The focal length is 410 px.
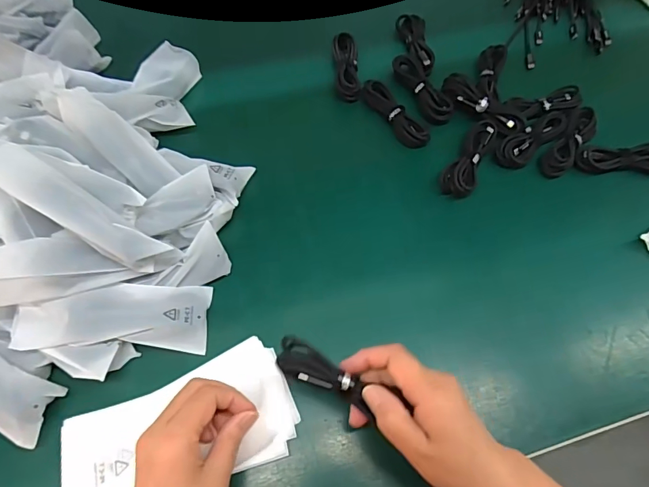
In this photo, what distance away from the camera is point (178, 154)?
0.45 metres

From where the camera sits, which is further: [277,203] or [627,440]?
[627,440]

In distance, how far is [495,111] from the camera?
51.0 centimetres

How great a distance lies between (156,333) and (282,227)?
0.16 metres

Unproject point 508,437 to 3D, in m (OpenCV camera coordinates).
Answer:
(0.160, 0.168, 0.358)

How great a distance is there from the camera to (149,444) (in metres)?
0.28

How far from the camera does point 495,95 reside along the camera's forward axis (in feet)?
1.73

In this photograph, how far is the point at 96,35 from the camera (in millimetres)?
544

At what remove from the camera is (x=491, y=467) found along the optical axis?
27.3 cm

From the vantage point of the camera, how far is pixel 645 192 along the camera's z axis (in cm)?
49.4

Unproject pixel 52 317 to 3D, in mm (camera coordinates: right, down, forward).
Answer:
(-226, 61, 343)

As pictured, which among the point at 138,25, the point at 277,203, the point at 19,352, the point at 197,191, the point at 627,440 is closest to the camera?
the point at 19,352

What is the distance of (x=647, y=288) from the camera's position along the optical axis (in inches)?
16.69

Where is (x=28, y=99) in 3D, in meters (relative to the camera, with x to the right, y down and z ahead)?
(-0.288, -0.140, 0.402)

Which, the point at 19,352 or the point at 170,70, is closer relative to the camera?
the point at 19,352

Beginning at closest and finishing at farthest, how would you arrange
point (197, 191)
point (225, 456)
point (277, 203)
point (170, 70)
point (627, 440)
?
1. point (225, 456)
2. point (197, 191)
3. point (277, 203)
4. point (170, 70)
5. point (627, 440)

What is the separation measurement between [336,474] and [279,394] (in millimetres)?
79

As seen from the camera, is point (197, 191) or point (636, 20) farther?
point (636, 20)

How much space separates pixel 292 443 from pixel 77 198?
273 millimetres

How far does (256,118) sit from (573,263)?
39.5cm

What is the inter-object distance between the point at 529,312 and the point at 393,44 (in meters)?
0.42

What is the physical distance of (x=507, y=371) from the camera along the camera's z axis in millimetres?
382
